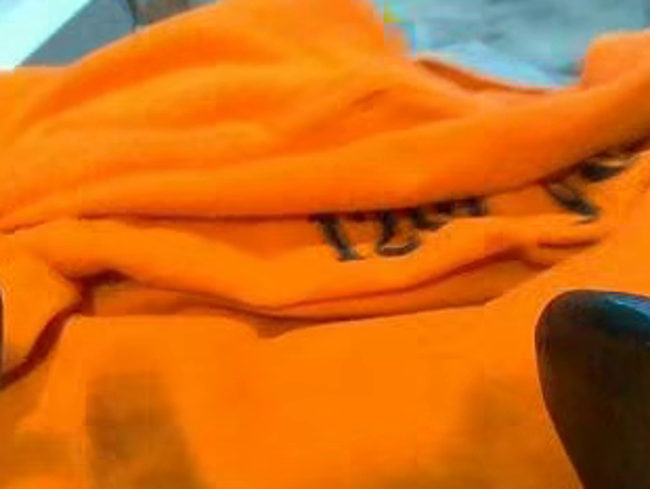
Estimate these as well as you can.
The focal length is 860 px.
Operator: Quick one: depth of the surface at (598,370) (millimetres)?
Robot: Estimated at 96 mm.
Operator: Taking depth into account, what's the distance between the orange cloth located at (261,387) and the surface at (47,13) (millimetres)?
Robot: Around 231 mm.
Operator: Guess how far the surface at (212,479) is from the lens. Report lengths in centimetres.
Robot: That's 13.5 cm.
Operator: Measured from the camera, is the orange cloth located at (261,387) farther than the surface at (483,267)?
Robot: No.
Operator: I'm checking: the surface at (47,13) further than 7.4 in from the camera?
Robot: Yes.
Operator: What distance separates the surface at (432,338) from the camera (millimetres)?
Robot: 152 mm from the camera.
